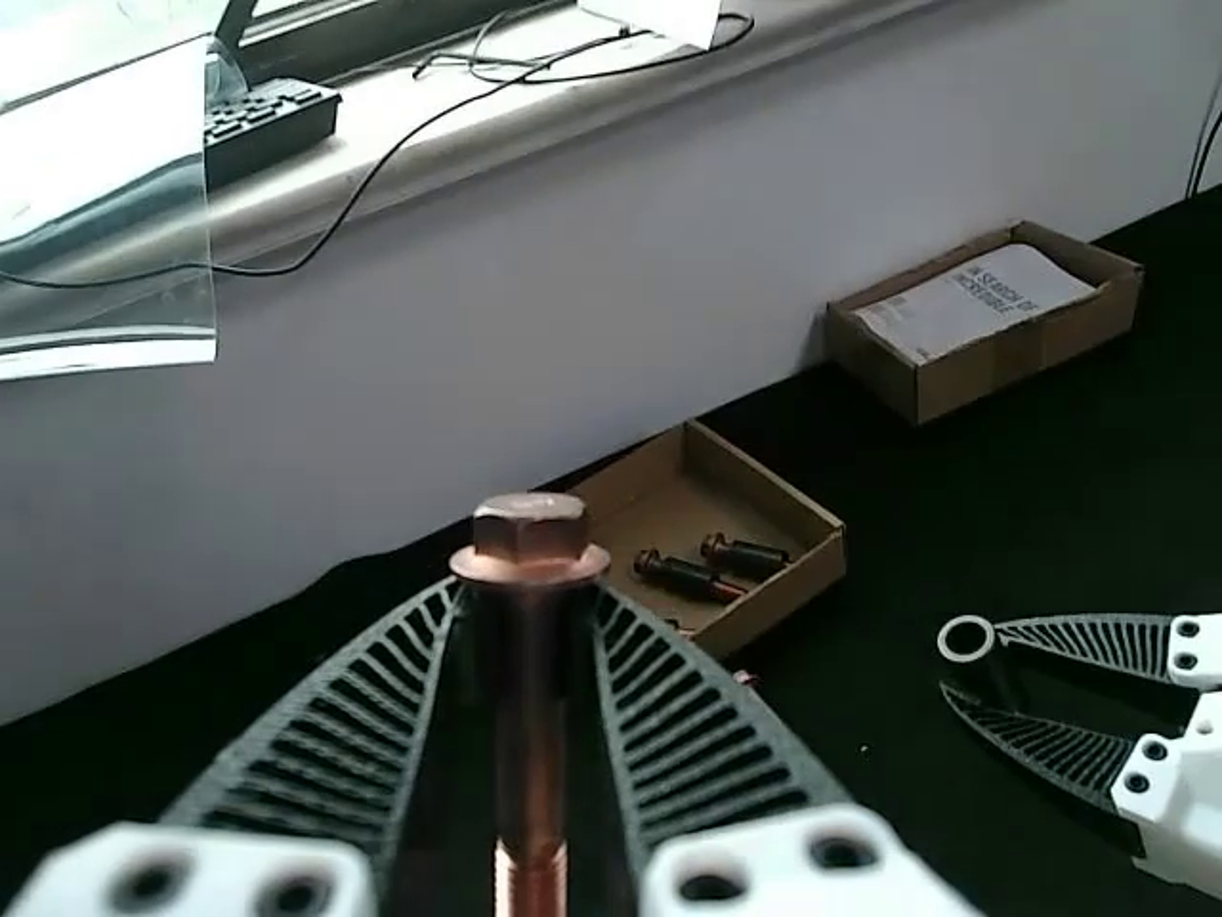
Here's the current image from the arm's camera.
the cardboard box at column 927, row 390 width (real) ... 11.0 cm
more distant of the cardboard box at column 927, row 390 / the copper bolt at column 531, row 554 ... The cardboard box
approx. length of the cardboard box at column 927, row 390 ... 19.7 cm
